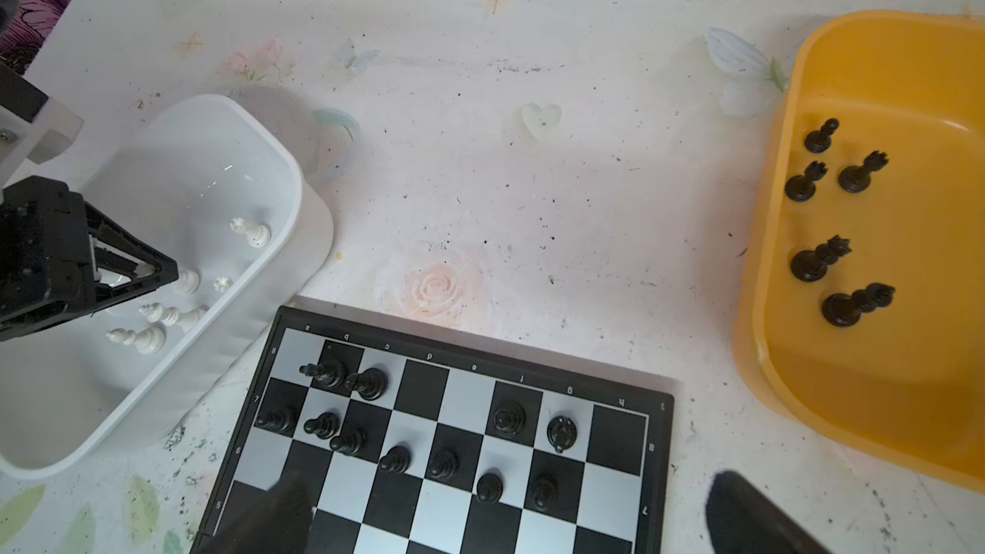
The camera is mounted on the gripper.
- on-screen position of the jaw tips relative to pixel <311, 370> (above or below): Below
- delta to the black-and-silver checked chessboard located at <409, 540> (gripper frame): Left: 5.8 centimeters / down: 16.2 centimeters / forward: 8.7 centimeters
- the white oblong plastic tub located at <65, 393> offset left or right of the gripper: Left: 33.1 centimeters
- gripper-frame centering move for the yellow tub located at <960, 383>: Right: 26.9 centimeters / down: 8.1 centimeters
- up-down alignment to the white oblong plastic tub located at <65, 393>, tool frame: Down: 13.2 centimeters
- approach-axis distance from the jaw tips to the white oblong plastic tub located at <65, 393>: 17.3 centimeters
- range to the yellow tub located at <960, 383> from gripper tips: 30.6 centimeters
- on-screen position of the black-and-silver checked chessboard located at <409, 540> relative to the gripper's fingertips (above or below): Below
